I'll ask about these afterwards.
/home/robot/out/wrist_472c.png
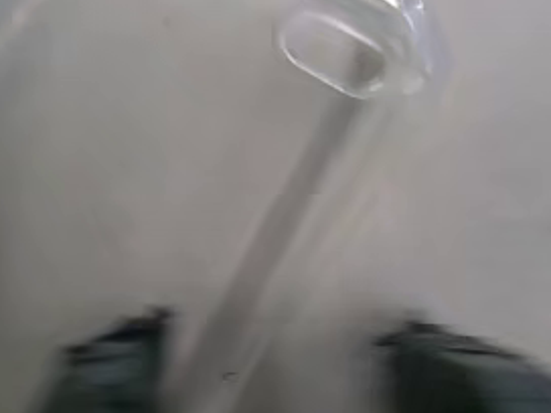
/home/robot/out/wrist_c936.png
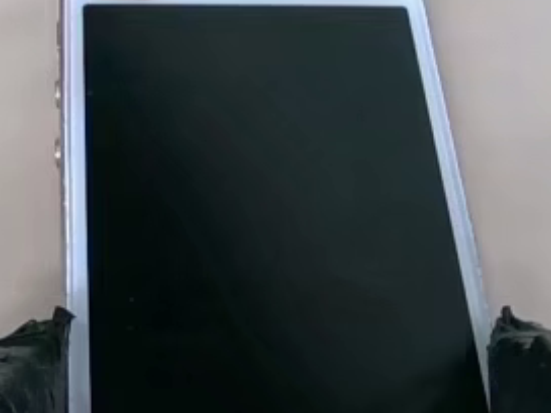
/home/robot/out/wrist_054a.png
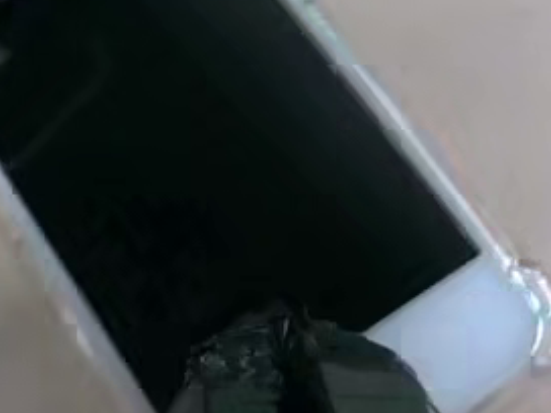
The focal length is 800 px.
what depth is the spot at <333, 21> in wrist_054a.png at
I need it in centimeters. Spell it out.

Twelve centimetres.

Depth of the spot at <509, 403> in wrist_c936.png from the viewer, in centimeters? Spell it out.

Nine centimetres.

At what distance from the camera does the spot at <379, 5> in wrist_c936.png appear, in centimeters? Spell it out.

Thirteen centimetres.

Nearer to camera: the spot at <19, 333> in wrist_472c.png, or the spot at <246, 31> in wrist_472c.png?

The spot at <19, 333> in wrist_472c.png.

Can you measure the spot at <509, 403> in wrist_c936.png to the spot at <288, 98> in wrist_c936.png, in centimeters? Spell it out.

Five centimetres.

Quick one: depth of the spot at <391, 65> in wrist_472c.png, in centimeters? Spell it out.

Twelve centimetres.

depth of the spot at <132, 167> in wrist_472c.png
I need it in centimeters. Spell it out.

Twelve centimetres.

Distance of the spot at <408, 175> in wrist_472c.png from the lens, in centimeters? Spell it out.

Twelve centimetres.

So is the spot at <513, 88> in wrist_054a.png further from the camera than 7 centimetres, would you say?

Yes.

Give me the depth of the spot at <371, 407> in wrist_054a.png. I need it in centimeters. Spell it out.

Seven centimetres.

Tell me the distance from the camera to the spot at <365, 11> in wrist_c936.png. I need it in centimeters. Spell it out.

Thirteen centimetres.

